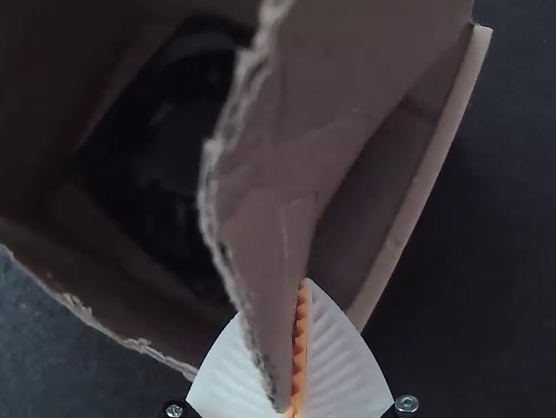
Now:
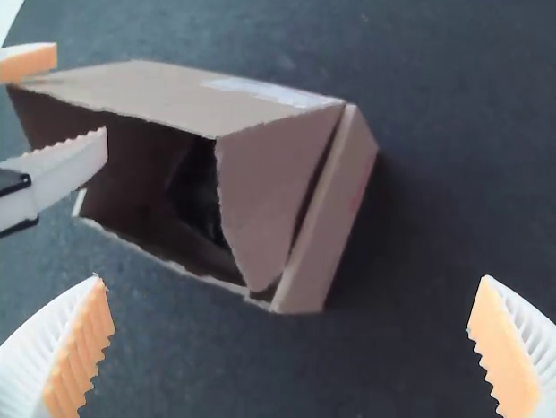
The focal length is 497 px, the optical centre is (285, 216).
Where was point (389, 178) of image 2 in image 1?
[462, 173]
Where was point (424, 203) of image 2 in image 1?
[514, 222]
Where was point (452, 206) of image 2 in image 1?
[552, 233]
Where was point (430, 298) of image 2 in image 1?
[505, 374]
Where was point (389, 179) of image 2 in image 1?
[463, 176]
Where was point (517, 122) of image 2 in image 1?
out of view
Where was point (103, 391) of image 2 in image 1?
out of view
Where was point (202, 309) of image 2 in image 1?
[125, 352]
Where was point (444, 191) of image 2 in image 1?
[542, 208]
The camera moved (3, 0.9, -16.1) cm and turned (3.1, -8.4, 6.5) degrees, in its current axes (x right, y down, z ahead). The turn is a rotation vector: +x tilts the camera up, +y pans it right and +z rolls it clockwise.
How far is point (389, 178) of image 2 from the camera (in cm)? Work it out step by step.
Same point in image 1: (462, 173)
Lens distortion: too large to triangulate
Estimated depth ≈ 35.4 cm
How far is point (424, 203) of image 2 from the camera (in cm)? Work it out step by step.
Same point in image 1: (514, 222)
Lens distortion: too large to triangulate
Estimated depth ≈ 34.1 cm
